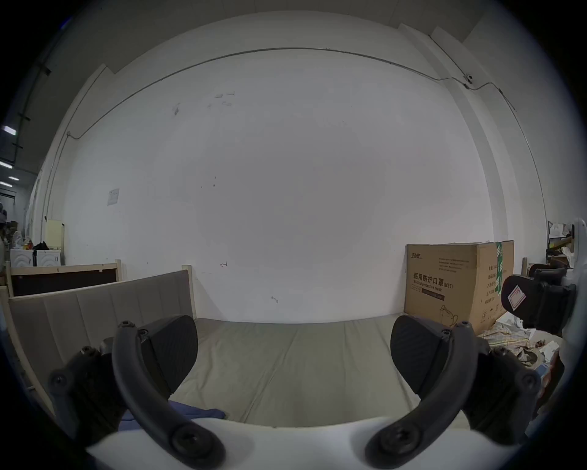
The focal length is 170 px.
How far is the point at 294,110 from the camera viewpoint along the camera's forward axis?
113.3 centimetres

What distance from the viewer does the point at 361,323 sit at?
3.131 ft

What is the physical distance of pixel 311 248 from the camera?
3.532ft

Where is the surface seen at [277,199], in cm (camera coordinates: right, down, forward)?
(-10.2, -23.4, 109.5)

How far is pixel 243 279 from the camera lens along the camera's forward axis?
106.6 centimetres

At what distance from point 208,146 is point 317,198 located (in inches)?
36.32

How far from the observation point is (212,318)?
3.426 ft

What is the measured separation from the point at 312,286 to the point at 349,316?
1.093 feet

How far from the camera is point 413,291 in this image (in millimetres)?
956

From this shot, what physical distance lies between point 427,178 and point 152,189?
2.261 m

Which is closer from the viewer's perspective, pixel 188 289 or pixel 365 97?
pixel 188 289

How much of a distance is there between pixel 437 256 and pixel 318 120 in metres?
1.226

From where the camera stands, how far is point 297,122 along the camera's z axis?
1.126 meters

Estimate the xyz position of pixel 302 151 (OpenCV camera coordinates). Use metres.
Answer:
(0.063, -0.583, 1.112)

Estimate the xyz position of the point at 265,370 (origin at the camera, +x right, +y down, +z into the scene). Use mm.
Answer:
(-113, 542, 561)

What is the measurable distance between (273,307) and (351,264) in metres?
0.573

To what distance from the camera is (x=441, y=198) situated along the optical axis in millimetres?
1078

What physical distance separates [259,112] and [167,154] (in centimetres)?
84.7

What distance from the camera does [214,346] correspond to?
697mm

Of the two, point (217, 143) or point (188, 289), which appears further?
point (217, 143)
